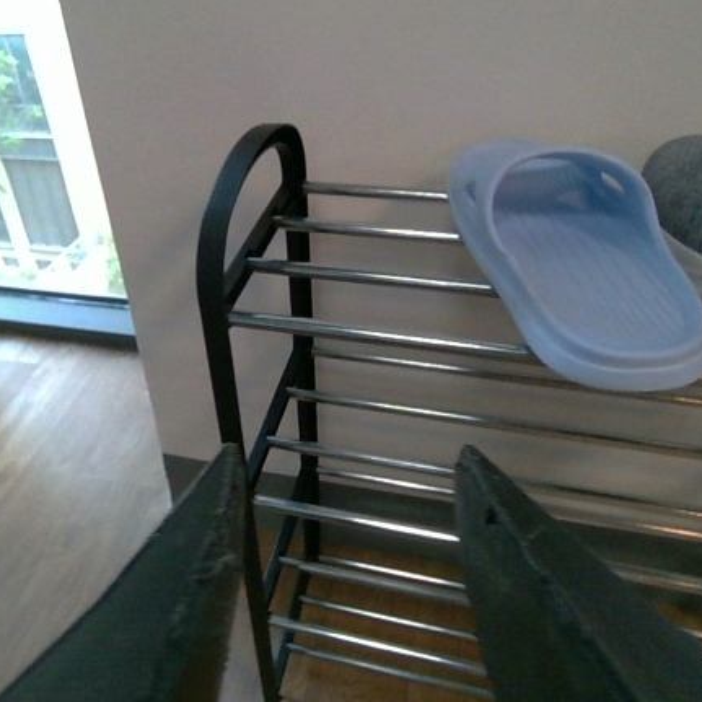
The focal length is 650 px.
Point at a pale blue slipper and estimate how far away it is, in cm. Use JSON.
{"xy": [556, 220], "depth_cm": 38.6}
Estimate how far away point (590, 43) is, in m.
0.427
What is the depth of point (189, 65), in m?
0.499
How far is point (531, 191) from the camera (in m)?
0.393
